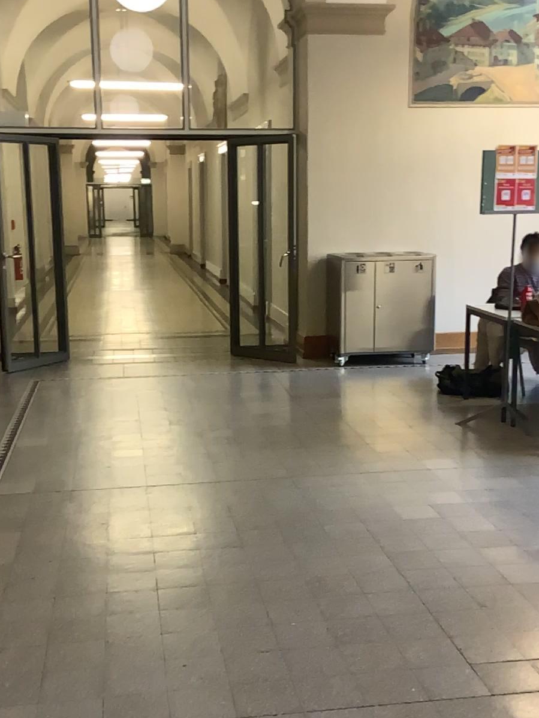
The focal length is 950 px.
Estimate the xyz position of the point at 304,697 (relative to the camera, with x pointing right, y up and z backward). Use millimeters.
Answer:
(109, -1050, -2955)

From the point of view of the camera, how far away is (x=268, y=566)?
13.1ft

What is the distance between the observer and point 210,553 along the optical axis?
4.14 metres

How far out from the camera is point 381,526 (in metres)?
4.44

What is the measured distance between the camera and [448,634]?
3.36 meters

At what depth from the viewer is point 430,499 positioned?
15.7 ft

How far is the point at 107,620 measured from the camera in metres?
3.49

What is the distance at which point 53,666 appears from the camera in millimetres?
3148

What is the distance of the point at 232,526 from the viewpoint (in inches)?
176

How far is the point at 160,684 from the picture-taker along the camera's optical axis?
120 inches
